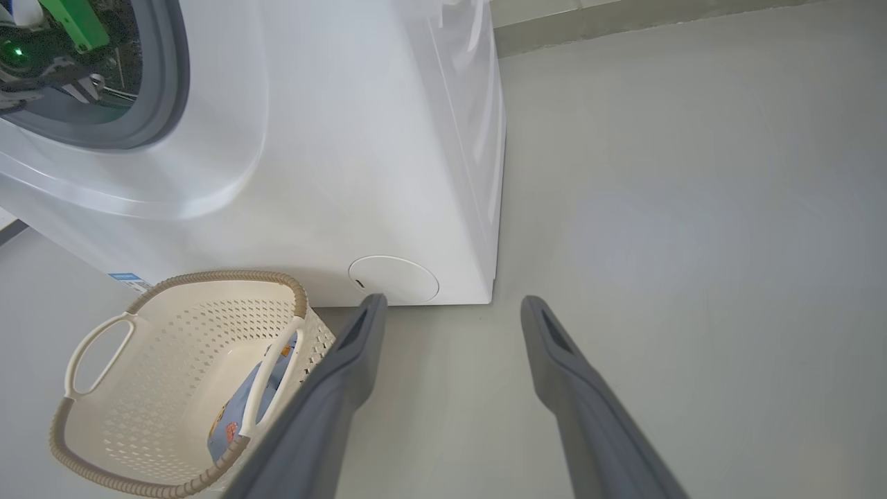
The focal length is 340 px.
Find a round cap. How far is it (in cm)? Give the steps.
Position in the image: (393, 278)
Opposite edges: (353, 261), (433, 298)
Apparent span = √((433 - 353)² + (298 - 261)²) = 88 px
Real span ≈ 10.7 cm
Distance = focal length · real span / apparent span = 340 · 10.7 / 88 = 41.3 cm
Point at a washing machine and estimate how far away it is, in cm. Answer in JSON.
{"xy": [346, 138], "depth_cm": 24.7}
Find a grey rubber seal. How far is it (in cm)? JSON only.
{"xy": [170, 89], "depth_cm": 25.3}
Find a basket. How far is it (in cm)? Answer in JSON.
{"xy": [208, 275], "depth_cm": 41.5}
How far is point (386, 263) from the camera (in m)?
0.37
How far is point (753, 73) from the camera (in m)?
0.56
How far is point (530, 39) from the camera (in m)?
0.80
